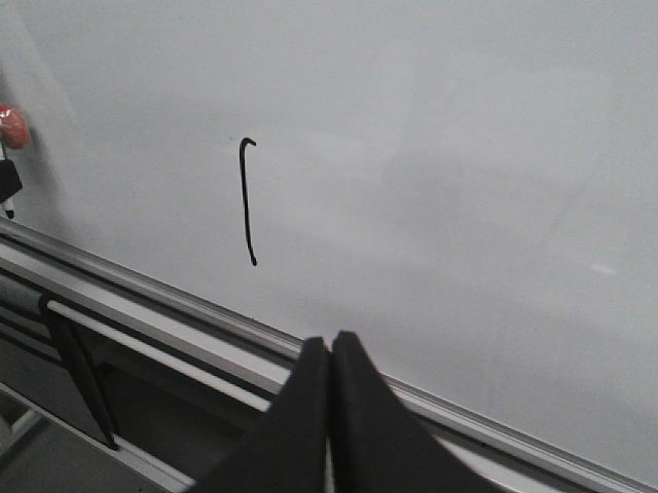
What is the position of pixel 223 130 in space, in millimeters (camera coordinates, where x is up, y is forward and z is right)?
(57, 276, -60)

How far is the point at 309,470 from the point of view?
0.212 ft

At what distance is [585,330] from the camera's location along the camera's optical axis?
238mm

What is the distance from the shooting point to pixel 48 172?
1.259 ft

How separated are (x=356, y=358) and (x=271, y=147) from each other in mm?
186

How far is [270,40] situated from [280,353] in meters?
0.233

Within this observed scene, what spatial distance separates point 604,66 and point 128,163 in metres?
0.276

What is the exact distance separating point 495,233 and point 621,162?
0.059m

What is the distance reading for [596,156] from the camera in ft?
0.639

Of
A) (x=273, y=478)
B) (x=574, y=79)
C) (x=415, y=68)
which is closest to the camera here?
(x=273, y=478)

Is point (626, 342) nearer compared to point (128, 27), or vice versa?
point (626, 342)

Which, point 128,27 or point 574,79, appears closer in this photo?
point 574,79

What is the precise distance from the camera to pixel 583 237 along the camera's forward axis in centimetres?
21.4

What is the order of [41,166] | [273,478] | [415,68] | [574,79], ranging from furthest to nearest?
[41,166] → [415,68] → [574,79] → [273,478]

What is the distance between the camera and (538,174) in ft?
0.683

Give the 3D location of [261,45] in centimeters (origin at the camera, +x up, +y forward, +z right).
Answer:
(8.9, 23.7, -3.3)

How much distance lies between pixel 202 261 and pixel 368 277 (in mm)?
130

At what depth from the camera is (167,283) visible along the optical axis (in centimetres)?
38.4

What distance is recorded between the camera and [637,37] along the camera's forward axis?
6.70 inches

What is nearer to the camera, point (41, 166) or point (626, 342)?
point (626, 342)

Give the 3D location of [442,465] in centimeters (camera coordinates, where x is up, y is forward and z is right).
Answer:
(-3.0, 6.6, 1.4)

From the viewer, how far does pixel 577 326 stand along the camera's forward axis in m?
0.239

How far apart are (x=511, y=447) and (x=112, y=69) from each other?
31.9 centimetres
